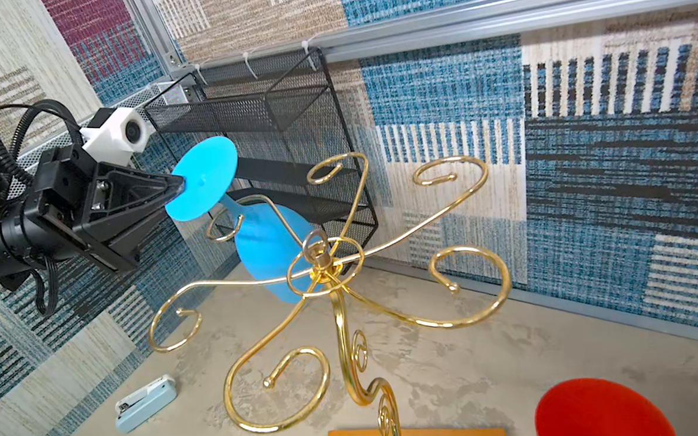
Q: How much is the distance from the surface at <609, 119> to the surface at <436, 415> in centimeters? Round it. Write numbers in words.
A: Thirty-eight centimetres.
Q: Could you estimate how far the surface at <609, 119> is from the camera in centimeters? Round it. Write numbers in words.
A: Forty-eight centimetres.
Q: Depth estimate for the surface at <506, 58>, please. Give it in centimeters. Round it. Write numbers in words.
A: Forty-nine centimetres.
